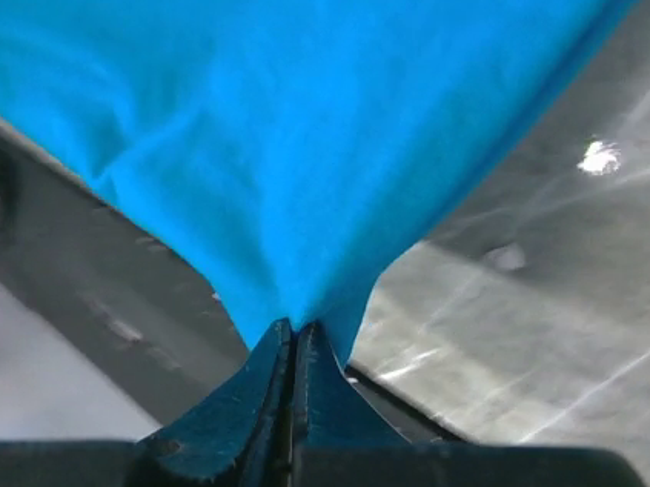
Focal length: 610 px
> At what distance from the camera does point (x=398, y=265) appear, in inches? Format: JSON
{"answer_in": 8.7}
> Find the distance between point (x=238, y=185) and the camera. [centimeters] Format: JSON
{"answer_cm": 21.8}
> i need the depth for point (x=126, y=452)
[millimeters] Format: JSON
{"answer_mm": 33}
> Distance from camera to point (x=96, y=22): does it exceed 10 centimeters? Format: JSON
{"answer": true}
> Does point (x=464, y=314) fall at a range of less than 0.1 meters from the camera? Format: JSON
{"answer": false}
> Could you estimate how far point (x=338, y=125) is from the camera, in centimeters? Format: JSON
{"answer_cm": 19.7}
